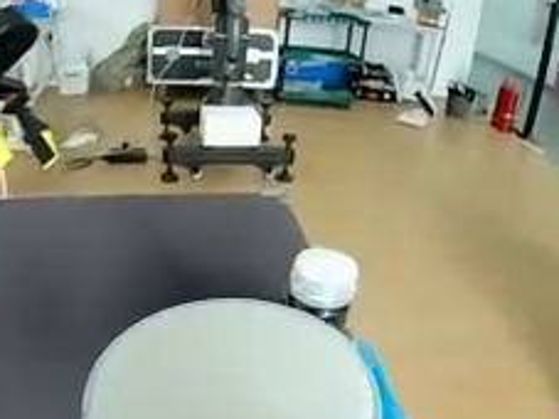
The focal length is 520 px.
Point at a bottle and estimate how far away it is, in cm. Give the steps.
Location: (321, 274)
Edge pixels: (292, 278), (356, 295)
Size in the image = √((356 - 292)² + (295 - 278)²) = 66 px
Physical size ≈ 4.0 cm
Distance from the camera = focal length · physical size / size in the image = 520 · 4.0 / 66 = 31.5 cm
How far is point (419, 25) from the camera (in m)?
4.030
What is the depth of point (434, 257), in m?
2.226
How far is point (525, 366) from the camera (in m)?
1.693
